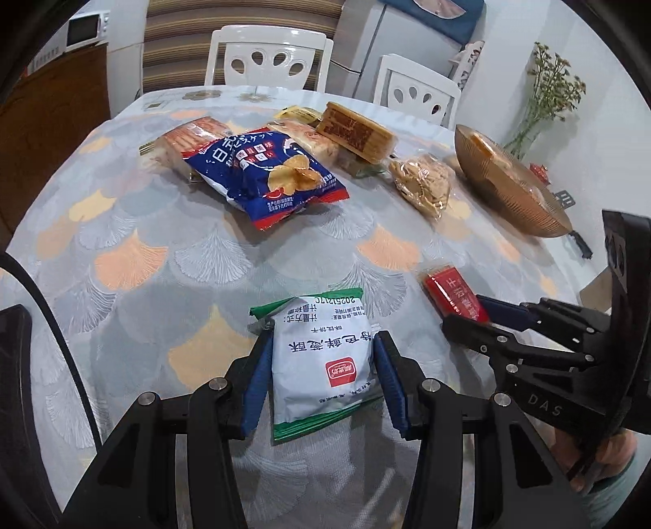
Question: What's nearer the camera in this picture, the surface at (399,107) or the surface at (339,439)?
Answer: surface at (339,439)

Question: Length of the straight line joining the surface at (399,107) and the surface at (380,128), in m? Digits only.
Answer: 0.667

Question: Guess how far the surface at (308,317) is from the lens. Answer in m. Digits only.
Answer: 0.116

Question: Distance from camera to the surface at (482,267) minus distance to the surface at (316,390): what is it, in m? Digits only.
Answer: 0.118

Question: What depth would a depth sensor at the camera report for the surface at (380,128), in m? Digits only.
Answer: 0.196

Question: I'm checking: the surface at (377,480) further than 0.2 m from the camera? (yes/no)
Answer: no

